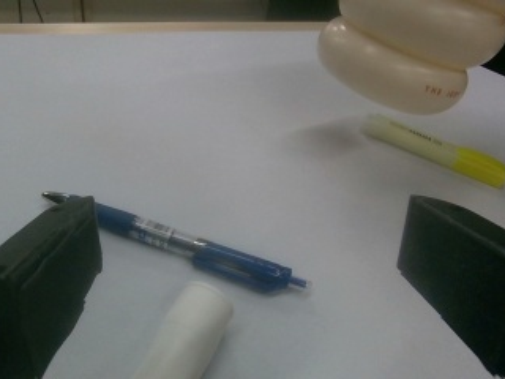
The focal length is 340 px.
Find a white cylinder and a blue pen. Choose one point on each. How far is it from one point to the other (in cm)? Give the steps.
White cylinder: at (187, 335), depth ≈ 12.8 cm
Blue pen: at (190, 245), depth ≈ 17.6 cm
Gap across the image ≈ 2.6 cm
Depth gap = 17.6 - 12.8 = 4.8 cm
Total distance = √(gap across the image² + depth gap²) = √(2.6² + 4.8²) = 5.5 cm
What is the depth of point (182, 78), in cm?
33.9
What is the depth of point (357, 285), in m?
0.186
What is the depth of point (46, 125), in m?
0.246
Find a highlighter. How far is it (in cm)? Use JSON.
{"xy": [437, 146], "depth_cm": 29.3}
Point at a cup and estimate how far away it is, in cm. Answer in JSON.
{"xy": [406, 48], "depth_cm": 19.8}
